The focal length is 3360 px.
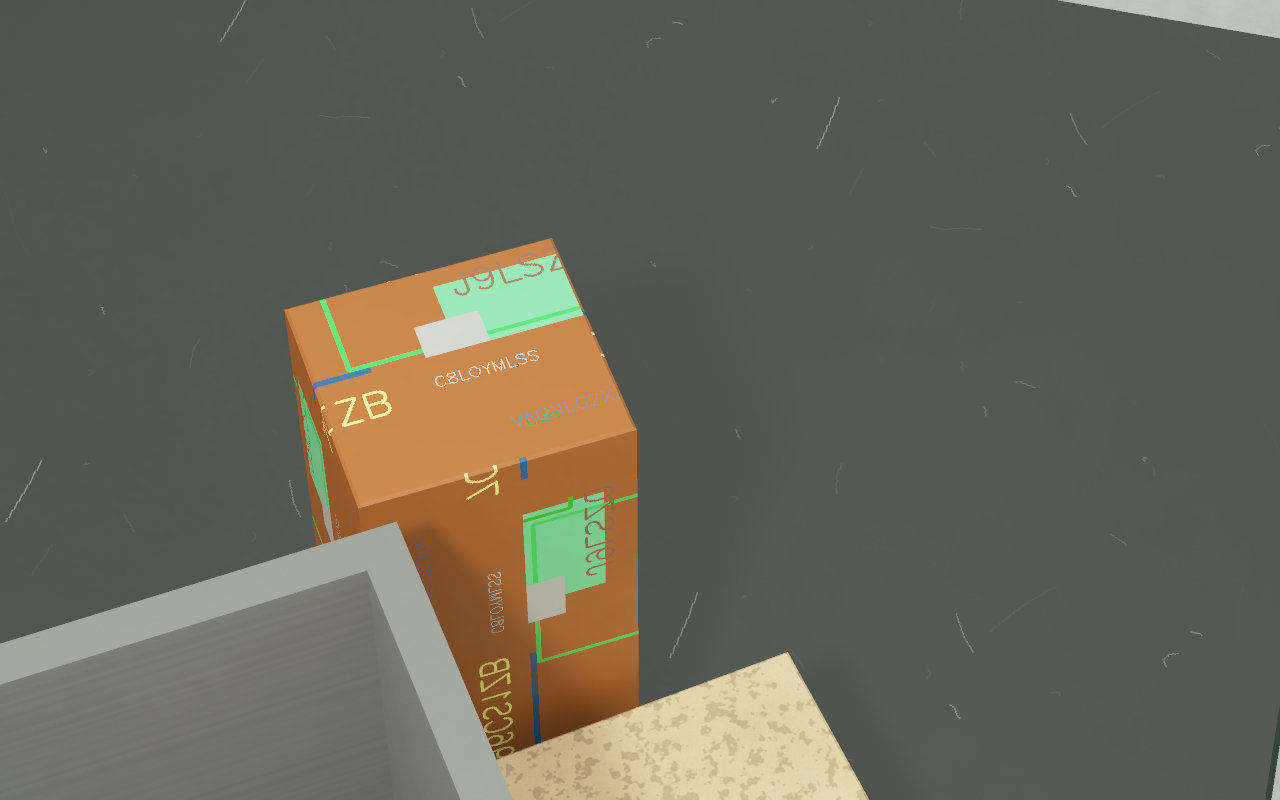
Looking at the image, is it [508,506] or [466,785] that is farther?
[508,506]

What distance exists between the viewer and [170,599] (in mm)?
776

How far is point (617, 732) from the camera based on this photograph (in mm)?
916

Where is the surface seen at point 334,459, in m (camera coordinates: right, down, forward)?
(-0.076, 0.015, 0.840)

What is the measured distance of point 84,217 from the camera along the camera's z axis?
3.747 feet

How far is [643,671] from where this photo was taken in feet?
3.37

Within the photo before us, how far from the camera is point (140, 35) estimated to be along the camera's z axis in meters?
1.20

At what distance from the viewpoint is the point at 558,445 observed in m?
0.83

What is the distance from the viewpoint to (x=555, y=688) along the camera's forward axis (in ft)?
2.99

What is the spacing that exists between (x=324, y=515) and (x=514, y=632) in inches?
2.41

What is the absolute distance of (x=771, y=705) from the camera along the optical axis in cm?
92.1

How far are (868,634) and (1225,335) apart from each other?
170 mm

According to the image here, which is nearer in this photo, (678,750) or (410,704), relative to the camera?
(410,704)

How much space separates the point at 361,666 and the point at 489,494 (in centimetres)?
5.6

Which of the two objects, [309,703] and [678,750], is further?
[678,750]

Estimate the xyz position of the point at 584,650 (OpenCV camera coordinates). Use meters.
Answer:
(-0.015, 0.067, 0.902)

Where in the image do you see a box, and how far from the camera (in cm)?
(486, 476), 82.7 cm

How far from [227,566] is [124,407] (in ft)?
0.24
